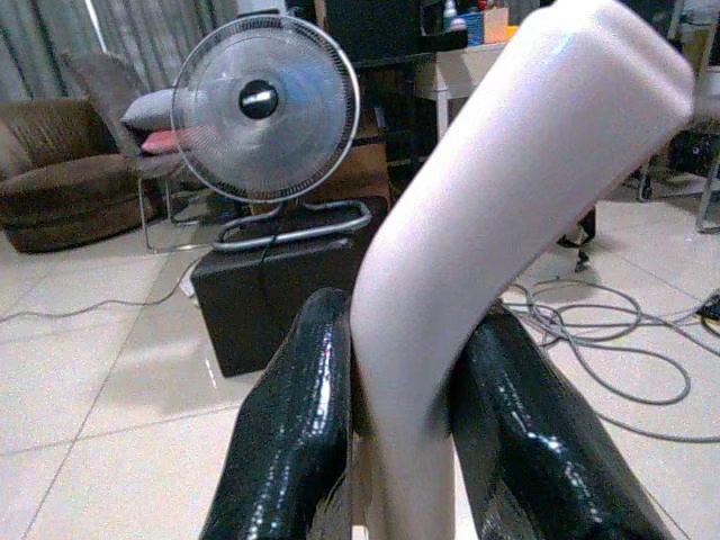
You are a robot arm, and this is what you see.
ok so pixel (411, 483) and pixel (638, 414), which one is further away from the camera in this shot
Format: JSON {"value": "pixel (638, 414)"}
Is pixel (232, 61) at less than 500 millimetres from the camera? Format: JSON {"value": false}
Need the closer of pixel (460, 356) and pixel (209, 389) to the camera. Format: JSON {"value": "pixel (460, 356)"}
